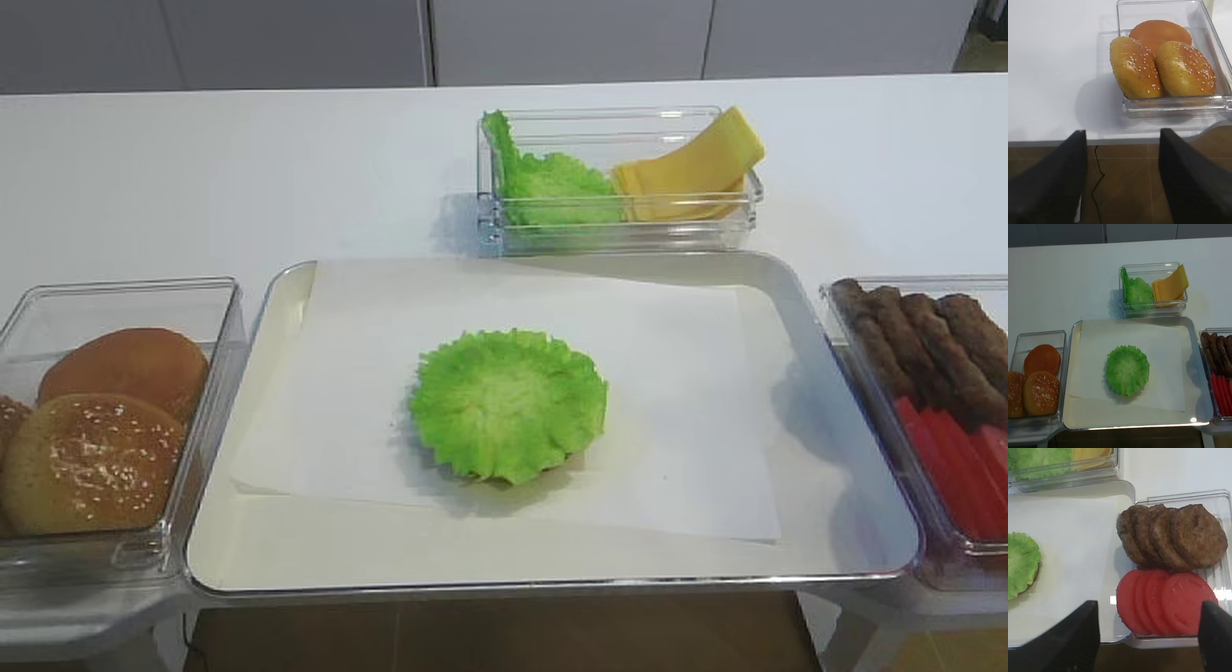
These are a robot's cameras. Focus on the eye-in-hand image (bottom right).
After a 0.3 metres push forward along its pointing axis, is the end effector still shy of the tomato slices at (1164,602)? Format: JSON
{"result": false}
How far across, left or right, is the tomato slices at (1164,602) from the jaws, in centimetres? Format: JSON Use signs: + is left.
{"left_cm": -2}
